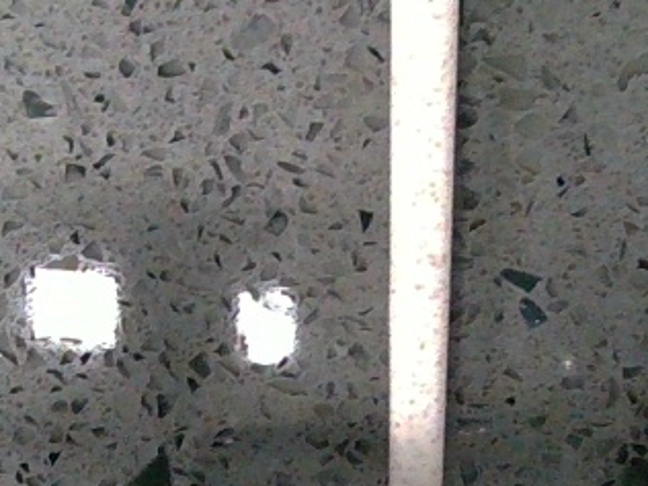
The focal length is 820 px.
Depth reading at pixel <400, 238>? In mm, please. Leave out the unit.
95

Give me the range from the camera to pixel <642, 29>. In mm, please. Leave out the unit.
91

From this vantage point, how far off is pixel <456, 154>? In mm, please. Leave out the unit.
95

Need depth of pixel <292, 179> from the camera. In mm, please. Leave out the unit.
97

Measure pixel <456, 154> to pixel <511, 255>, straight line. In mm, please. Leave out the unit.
14

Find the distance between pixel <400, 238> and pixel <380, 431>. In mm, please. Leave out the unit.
25

